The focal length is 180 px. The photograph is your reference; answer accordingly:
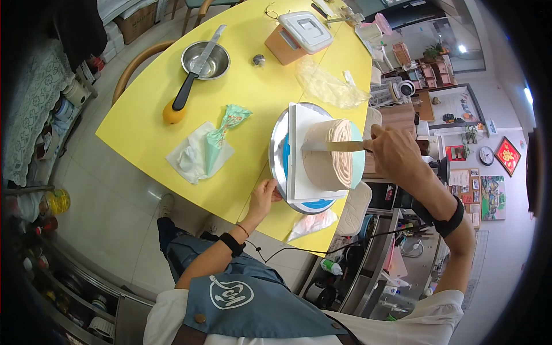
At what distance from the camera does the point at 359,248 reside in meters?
1.436

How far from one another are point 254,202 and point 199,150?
0.201 m

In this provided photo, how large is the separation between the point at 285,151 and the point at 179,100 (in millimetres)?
303

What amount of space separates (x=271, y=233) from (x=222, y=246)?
29.2cm

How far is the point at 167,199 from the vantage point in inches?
37.11

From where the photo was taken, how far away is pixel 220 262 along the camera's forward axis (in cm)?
31.6

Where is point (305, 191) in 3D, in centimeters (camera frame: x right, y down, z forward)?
(9.0, 5.1, 46.8)

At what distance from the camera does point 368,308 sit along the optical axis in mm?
1171

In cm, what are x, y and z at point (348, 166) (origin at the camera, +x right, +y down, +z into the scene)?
(19.9, -1.6, 42.9)

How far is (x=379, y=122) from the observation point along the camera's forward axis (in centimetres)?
107.1

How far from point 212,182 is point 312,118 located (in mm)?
344

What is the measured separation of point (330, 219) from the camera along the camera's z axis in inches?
28.35

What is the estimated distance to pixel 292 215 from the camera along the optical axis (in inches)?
24.39

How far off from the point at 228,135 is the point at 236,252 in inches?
13.05

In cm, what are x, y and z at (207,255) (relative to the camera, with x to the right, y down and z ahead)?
(-12.6, 16.4, 30.2)

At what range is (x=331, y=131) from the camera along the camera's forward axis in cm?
41.0

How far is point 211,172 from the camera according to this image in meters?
0.461
